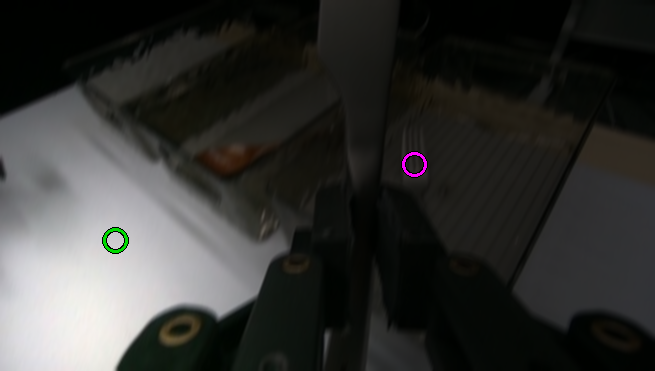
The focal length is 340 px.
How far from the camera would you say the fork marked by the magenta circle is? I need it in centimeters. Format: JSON {"estimate_cm": 31.7}
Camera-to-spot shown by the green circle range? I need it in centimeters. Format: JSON {"estimate_cm": 31.0}
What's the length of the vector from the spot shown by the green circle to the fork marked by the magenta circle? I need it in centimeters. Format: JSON {"estimate_cm": 28.9}
